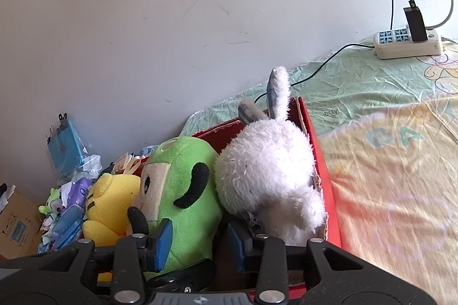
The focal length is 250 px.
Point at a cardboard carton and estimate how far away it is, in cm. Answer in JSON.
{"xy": [13, 225], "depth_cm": 93.7}
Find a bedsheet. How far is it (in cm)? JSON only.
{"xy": [393, 181], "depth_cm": 22.6}
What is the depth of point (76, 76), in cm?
73.3
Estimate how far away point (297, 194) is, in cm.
13.0
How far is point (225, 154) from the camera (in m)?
0.163
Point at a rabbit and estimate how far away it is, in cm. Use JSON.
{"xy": [268, 178], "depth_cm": 14.2}
